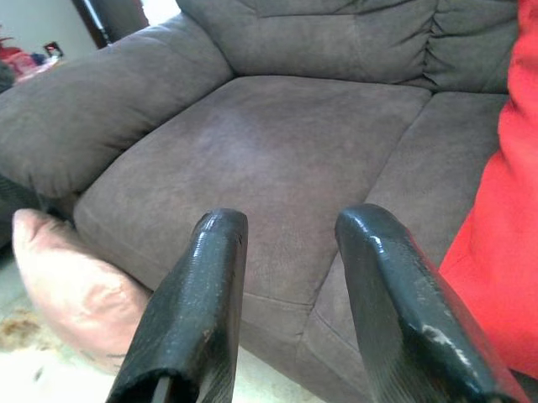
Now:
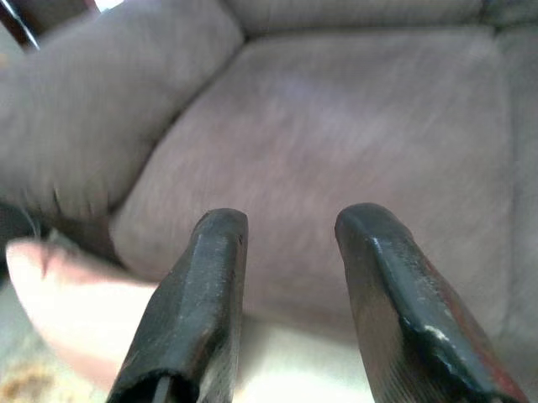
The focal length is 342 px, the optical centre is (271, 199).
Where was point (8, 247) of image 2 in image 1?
[15, 215]
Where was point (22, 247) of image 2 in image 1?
[23, 215]
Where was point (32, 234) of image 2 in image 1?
[37, 207]
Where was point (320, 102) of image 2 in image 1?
[242, 136]
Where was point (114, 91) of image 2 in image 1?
[95, 107]
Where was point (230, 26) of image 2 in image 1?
[219, 62]
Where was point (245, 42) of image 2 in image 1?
[231, 79]
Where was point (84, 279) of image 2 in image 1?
[57, 247]
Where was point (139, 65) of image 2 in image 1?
[123, 88]
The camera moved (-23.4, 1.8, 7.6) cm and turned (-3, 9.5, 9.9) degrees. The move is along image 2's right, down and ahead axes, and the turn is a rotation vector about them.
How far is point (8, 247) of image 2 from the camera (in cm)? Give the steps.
Same point in image 1: (15, 215)
Lens distortion: small
With the camera's turn undone = (15, 215) rotated by (3, -9.5, -9.9) degrees = (-79, 254)
Shift in x = -79 - 8 = -87 px
Pixels from centre = -79 - 271 = -350 px
Depth = (focal length * move right - pixels from centre * move ahead) / shift = (342 * (-23.4) - (-350) * 7.6) / (-87) = (-8002.8 - (-2660)) / (-87) = -5342.8 / (-87) = 61.4 cm
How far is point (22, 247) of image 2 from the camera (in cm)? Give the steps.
Same point in image 1: (23, 215)
Lens distortion: small
With the camera's turn undone = (23, 215) rotated by (3, -9.5, -9.9) degrees = (-68, 252)
Shift in x = -68 - 22 = -90 px
Pixels from centre = -68 - 271 = -339 px
Depth = (focal length * move right - pixels from centre * move ahead) / shift = (342 * (-23.4) - (-339) * 7.6) / (-90) = (-8002.8 - (-2576.4)) / (-90) = -5426.4 / (-90) = 60.3 cm
